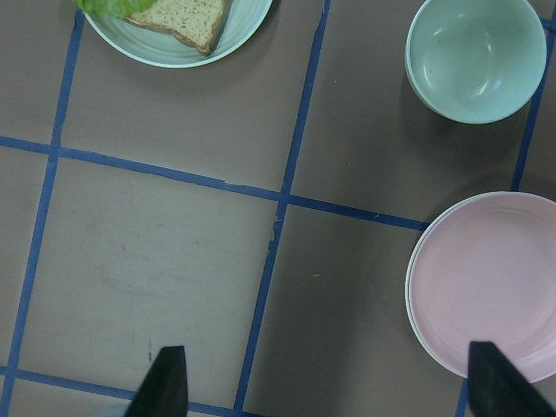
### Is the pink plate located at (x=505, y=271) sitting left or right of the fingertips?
right

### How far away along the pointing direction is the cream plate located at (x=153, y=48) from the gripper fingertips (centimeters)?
around 32.3 cm

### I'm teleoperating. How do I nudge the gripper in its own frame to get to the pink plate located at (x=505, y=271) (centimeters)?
right: 22.1 cm, down: 6.6 cm and forward: 32.8 cm

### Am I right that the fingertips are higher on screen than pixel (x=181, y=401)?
yes

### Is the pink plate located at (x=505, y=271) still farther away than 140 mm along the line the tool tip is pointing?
yes

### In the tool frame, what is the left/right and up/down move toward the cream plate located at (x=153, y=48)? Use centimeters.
left: 14.8 cm and up: 16.6 cm

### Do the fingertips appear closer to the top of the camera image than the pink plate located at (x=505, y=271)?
no

